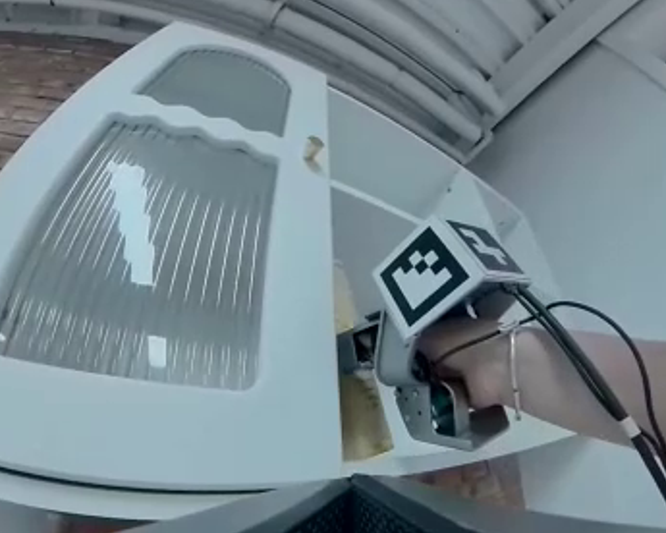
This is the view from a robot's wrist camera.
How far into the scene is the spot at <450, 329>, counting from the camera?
Roughly 19.0 cm.
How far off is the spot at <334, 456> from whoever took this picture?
It's 16.7 cm away.
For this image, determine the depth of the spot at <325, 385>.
Somewhere near 19.5 cm.
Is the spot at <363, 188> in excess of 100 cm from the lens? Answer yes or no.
No
